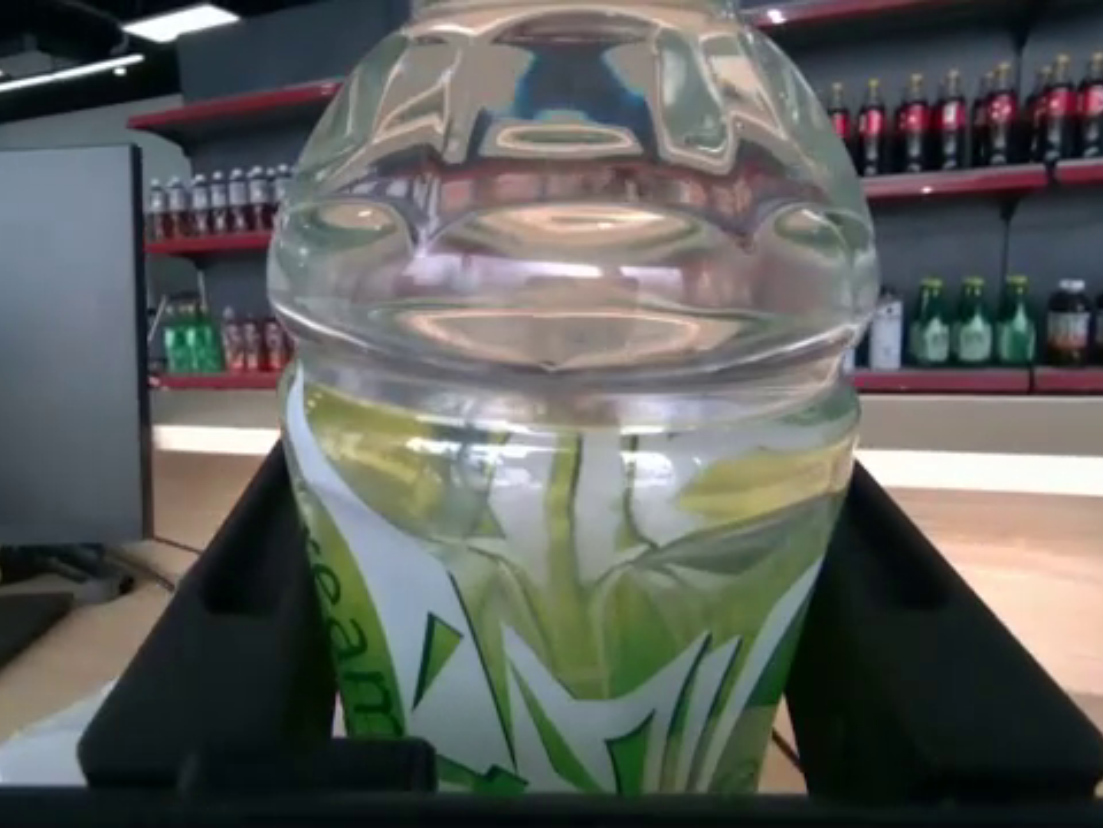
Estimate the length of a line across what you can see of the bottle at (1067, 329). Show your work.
Actual size ≈ 16.3 cm
Edge pixels: (1065, 367), (1071, 282)
Apparent size = √((1071 - 1065)² + (367 - 282)²) = 85 px
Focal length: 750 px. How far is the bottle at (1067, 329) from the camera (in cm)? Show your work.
Depth = focal length × actual size / apparent size = 750 × 16.3 / 85 = 143.8 cm
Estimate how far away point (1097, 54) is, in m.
1.37
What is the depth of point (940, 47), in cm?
148.4
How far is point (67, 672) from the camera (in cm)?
54.0
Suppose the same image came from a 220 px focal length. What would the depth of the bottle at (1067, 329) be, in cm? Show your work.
Depth = focal length × actual size / apparent size = 220 × 16.3 / 85 = 42.2 cm
